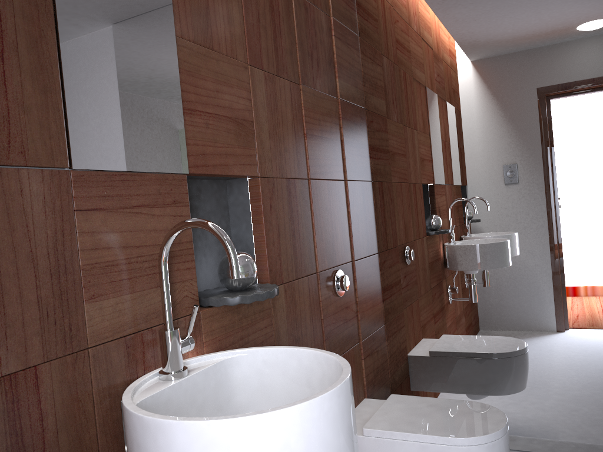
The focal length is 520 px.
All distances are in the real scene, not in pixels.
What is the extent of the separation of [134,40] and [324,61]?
3.25 feet

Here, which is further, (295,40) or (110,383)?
(295,40)

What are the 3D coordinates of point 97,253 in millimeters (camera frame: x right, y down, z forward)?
(-374, 50, 956)

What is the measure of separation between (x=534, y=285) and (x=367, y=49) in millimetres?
1199

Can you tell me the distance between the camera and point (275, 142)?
158 cm

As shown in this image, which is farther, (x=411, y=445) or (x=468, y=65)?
(x=468, y=65)

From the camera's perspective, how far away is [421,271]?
223 cm

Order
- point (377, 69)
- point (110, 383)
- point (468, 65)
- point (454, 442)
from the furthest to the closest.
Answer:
point (377, 69)
point (468, 65)
point (454, 442)
point (110, 383)

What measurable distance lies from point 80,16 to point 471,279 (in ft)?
5.65

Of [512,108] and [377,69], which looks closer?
[512,108]

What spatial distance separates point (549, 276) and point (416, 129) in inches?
30.9

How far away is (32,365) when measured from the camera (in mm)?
827

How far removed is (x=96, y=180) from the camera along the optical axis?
97cm

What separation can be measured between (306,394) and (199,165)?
0.58 m

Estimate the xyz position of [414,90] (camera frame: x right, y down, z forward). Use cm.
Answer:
(48, -57, 219)

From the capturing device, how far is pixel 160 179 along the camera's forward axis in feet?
3.67

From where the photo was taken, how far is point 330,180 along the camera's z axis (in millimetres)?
1911

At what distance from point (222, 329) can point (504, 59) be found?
153 cm

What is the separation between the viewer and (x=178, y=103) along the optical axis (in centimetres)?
118

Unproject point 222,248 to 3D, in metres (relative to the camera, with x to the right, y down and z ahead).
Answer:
(-0.23, 0.06, 1.50)

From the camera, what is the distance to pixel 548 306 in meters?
2.01

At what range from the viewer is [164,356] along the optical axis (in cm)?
102

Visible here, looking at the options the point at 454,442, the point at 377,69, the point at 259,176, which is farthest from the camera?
the point at 377,69
